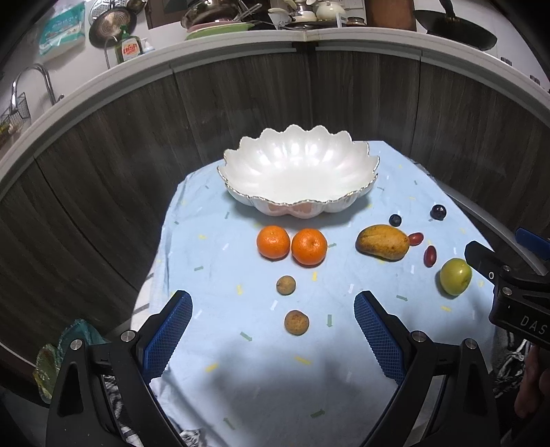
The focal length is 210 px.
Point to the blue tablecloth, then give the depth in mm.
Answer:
(241, 361), 195 mm

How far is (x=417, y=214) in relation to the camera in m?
0.305

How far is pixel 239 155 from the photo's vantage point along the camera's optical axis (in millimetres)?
404

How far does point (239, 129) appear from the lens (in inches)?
21.80

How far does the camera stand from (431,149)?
1.331 ft

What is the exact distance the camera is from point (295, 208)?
10.73 inches

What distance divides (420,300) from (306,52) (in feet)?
2.462

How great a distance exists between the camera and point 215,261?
29.4 centimetres

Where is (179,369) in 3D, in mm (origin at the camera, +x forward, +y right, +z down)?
(189, -107, 155)

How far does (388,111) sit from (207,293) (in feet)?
1.993

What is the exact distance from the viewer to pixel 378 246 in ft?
0.821

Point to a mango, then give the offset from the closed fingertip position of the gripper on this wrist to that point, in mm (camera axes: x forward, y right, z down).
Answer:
(382,241), offset (117, 143, -24)

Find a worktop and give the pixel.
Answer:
(241, 52)

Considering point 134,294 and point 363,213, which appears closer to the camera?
point 363,213

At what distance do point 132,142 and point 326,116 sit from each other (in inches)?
23.96

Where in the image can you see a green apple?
[455, 276]

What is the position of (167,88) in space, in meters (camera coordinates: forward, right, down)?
(0.364, -0.247, -0.342)

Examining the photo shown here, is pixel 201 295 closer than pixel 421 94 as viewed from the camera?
Yes

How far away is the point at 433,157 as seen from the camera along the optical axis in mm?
412

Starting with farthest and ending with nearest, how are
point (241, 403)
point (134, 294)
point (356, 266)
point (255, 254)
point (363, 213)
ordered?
point (134, 294), point (363, 213), point (255, 254), point (356, 266), point (241, 403)

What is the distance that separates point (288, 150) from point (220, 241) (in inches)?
10.42

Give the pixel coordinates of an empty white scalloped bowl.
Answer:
(299, 165)
